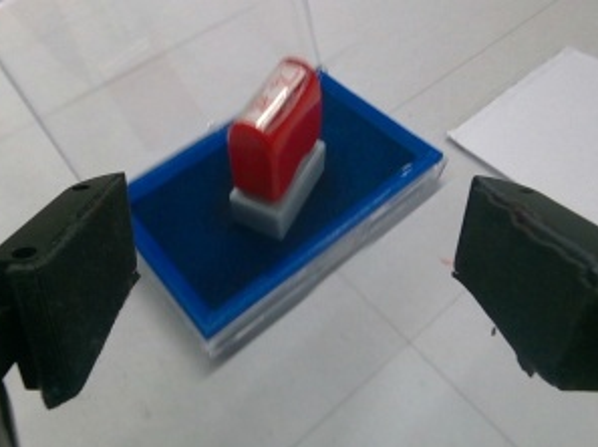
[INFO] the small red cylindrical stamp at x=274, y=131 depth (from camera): 15 cm
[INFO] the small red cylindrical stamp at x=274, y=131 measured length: 5 cm
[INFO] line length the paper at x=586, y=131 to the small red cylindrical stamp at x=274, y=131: 17 cm
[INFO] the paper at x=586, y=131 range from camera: 22 cm
